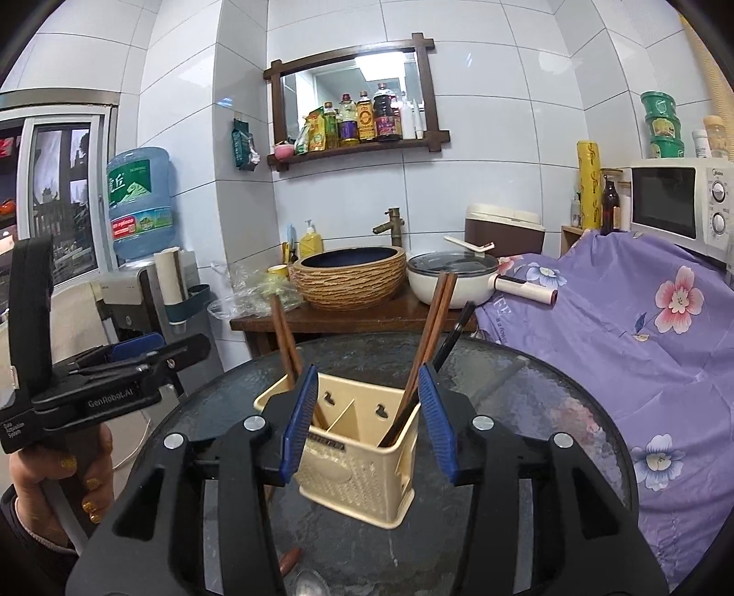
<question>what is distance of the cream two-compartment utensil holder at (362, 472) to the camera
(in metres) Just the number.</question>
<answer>0.200</answer>
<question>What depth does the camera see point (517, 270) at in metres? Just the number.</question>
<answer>0.733</answer>
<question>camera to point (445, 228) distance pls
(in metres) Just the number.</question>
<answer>1.118</answer>
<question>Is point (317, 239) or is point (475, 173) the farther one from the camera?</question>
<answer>point (317, 239)</answer>
